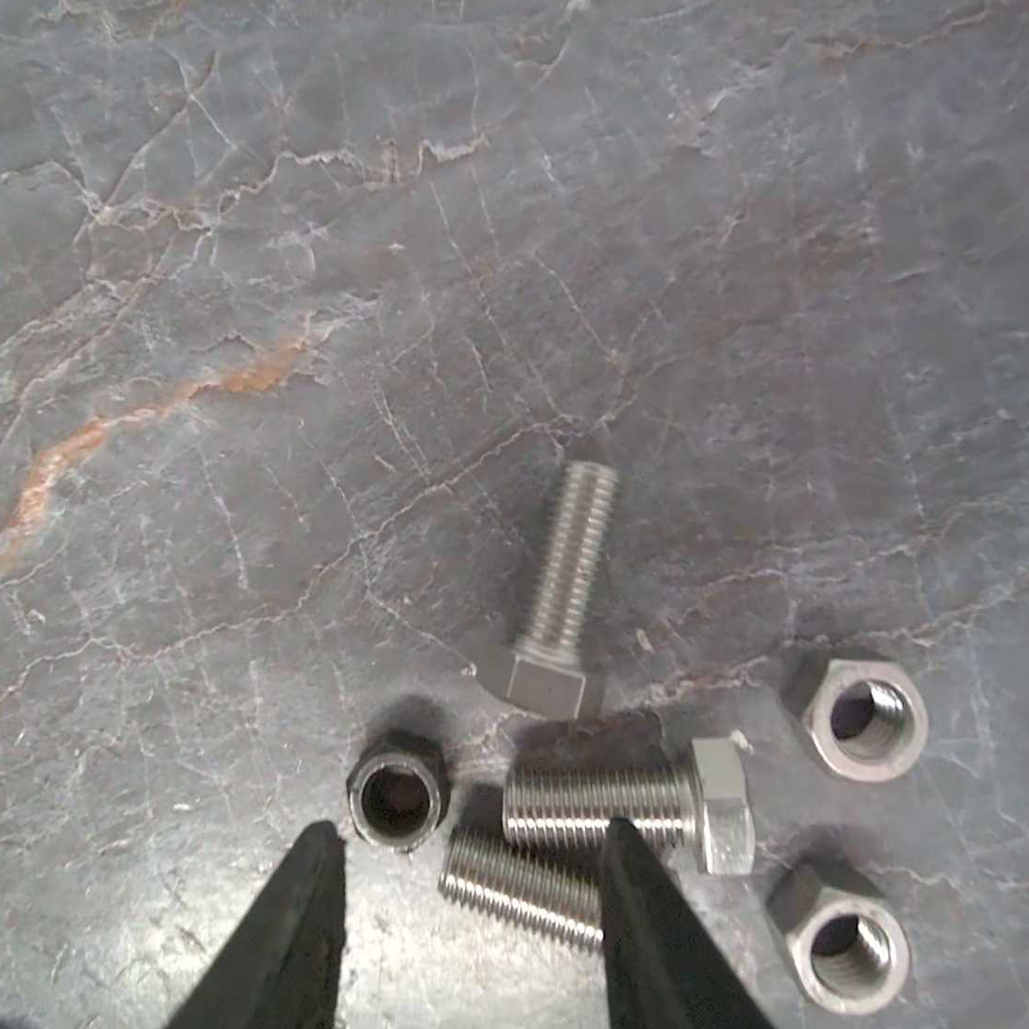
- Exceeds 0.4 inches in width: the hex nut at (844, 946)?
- yes
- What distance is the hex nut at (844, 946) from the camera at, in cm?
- 14.0 centimetres
